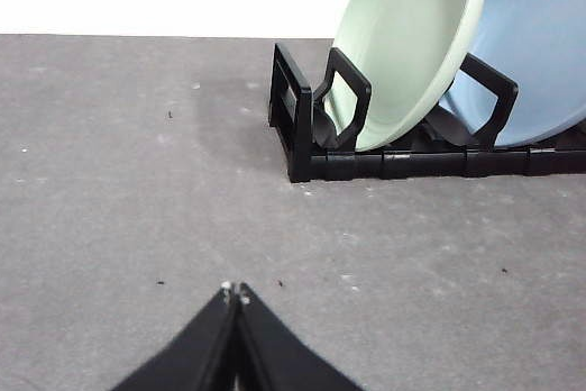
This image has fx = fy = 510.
Robot, how far forward along the gripper's axis is the rack seen at (x=440, y=146) from your fingertips?
About 31.8 cm
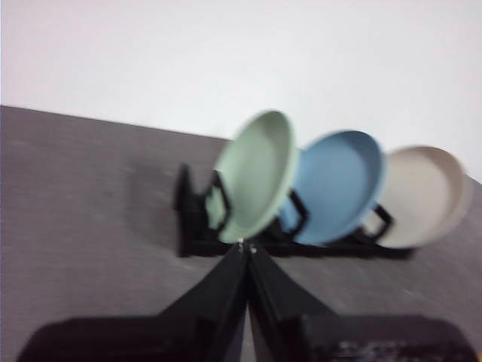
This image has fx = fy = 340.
Robot, how far forward along the gripper's axis is the green plate seen at (x=257, y=164) from your fingertips?
About 36.6 cm
